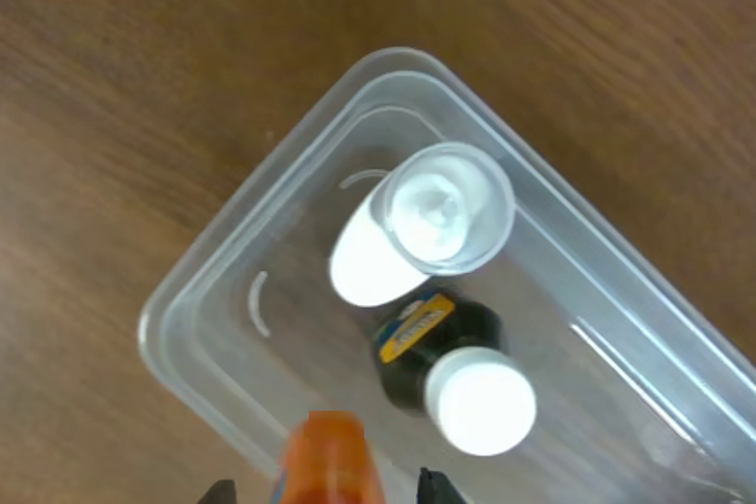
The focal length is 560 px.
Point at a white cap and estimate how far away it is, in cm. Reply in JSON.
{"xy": [478, 394], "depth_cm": 16.3}
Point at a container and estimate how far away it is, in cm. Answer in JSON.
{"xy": [672, 491], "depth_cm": 28.9}
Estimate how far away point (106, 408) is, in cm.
28.8
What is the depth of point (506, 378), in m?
0.162
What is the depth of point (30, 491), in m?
0.295
